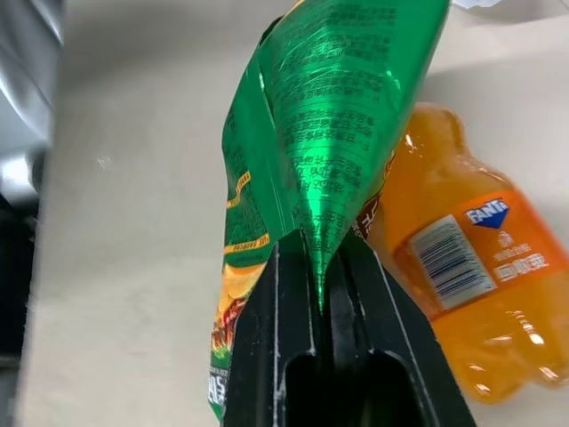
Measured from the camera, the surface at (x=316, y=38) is ninety-six millimetres away.
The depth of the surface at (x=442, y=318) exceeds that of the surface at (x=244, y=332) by sixty-nine millimetres.
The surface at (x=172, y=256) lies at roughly one hundred seventy-seven millimetres from the camera.
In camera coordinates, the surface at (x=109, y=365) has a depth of one hundred fifty-seven millimetres.
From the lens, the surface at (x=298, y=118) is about eighty-eight millimetres away.
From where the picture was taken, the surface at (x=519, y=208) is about one hundred twenty-nine millimetres away.
